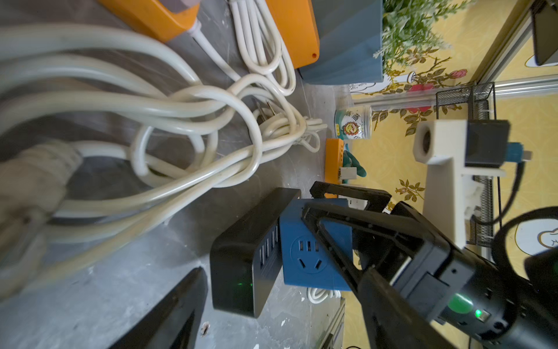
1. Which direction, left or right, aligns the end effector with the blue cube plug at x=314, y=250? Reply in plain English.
For the blue cube plug at x=314, y=250, it's right.
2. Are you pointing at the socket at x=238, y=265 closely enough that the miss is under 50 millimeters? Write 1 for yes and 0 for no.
1
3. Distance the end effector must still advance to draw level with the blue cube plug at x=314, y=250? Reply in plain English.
It's 45 millimeters.
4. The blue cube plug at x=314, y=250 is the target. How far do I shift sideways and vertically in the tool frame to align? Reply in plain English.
Move the gripper 26 millimeters to the right and 32 millimeters down.
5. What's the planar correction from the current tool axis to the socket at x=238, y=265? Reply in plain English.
To line the gripper up with the socket at x=238, y=265 in its own frame, it should move 27 millimeters to the left and 20 millimeters down.
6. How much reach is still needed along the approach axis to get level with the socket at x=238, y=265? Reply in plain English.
23 millimeters ahead.
